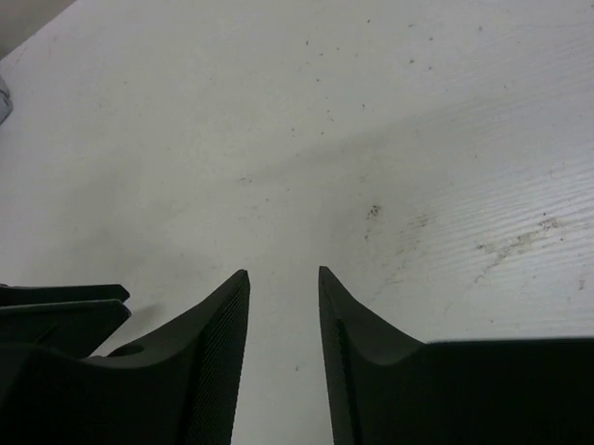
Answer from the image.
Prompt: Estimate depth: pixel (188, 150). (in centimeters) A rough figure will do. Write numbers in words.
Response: Thirty-five centimetres.

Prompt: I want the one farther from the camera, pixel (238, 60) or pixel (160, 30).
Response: Pixel (160, 30).

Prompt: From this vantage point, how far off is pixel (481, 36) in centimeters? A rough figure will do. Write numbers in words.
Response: Twenty-four centimetres.

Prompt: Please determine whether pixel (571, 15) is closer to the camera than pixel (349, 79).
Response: Yes.

